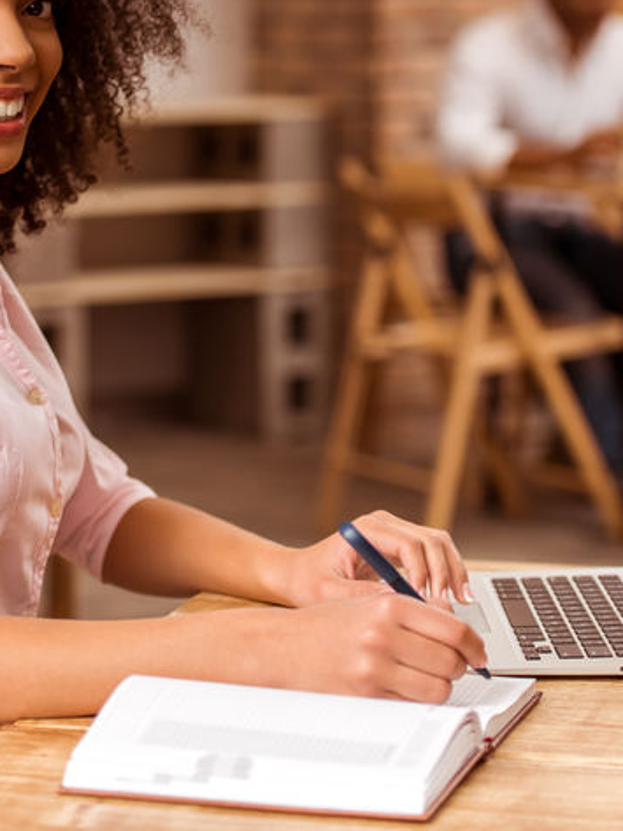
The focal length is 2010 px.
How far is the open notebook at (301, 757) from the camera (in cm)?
115.7
